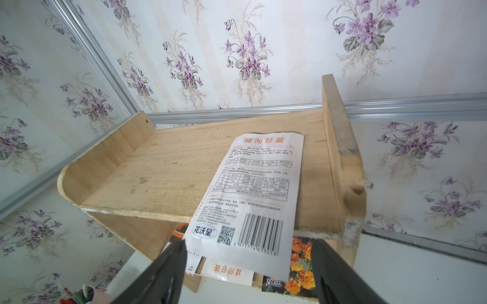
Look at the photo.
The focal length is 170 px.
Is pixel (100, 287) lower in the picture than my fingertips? Yes.
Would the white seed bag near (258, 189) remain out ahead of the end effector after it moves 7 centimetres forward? Yes
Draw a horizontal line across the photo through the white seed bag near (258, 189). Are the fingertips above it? No.
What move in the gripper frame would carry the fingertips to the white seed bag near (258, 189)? Move the gripper 13 millimetres to the right, 35 millimetres down and 93 millimetres forward.
